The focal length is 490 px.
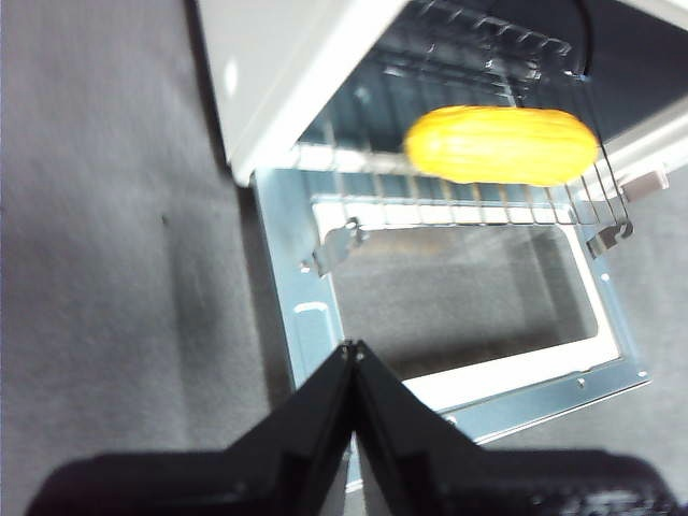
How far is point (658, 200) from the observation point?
57.6 centimetres

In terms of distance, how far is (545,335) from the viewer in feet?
1.269

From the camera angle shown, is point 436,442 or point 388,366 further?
point 388,366

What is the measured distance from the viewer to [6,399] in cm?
19.7

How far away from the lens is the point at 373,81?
0.327 m

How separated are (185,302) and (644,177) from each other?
0.362 meters

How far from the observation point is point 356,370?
11.0 cm

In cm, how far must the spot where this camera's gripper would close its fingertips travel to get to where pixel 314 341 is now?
10.9

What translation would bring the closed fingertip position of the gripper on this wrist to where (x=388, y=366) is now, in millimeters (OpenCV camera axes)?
(21, 36, 175)

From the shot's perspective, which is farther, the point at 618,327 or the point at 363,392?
the point at 618,327

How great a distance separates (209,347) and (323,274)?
68mm

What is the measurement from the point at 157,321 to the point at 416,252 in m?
0.179

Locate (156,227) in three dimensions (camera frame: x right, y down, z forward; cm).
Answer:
(-10.1, -1.6, 25.2)

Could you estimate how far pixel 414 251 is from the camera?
1.123 ft

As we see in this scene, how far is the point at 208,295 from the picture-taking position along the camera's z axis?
25.4 cm

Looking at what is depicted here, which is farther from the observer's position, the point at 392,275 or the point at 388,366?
the point at 392,275

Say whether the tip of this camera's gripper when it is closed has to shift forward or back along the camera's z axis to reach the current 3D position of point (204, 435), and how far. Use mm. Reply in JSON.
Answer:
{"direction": "forward", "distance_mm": 108}

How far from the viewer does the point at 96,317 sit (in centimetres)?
22.3

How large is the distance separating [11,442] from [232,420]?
0.295 ft

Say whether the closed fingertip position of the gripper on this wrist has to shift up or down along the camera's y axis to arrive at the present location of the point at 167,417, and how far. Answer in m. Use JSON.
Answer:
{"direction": "down", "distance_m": 0.043}

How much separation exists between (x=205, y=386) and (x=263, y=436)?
0.554 feet

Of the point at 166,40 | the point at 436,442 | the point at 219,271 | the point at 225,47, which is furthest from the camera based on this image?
the point at 166,40

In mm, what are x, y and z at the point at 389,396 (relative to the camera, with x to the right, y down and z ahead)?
(7, 27, 97)

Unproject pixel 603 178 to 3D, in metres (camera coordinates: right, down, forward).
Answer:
(0.207, -0.066, 0.403)

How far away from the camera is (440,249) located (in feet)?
1.169

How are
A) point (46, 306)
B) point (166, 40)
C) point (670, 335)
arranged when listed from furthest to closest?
point (670, 335) > point (166, 40) > point (46, 306)

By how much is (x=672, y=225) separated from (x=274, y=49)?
555mm
